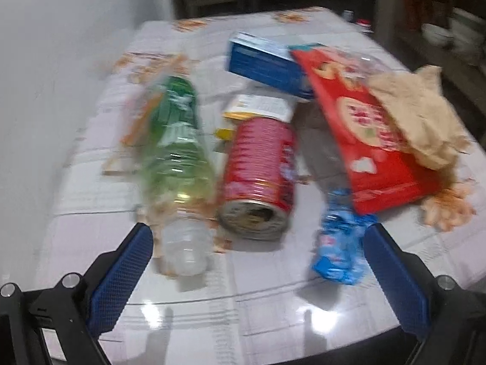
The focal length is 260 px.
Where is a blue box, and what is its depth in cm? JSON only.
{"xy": [263, 60], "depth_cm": 28.0}
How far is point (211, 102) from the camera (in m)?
0.36
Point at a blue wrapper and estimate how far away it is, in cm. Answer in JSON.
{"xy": [340, 262], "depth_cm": 15.7}
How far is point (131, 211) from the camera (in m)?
0.24
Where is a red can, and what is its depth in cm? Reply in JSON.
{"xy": [258, 183], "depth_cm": 18.0}
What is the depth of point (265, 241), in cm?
21.4
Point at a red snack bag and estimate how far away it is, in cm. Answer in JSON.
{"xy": [385, 175], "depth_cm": 20.4}
